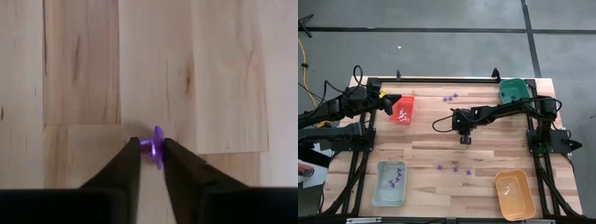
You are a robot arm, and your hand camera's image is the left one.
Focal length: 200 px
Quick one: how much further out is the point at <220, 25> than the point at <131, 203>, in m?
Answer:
0.045
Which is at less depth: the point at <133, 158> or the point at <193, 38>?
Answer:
point at <133, 158>
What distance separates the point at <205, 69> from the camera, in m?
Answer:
0.121
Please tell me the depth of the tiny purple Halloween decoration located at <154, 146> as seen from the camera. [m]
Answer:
0.111
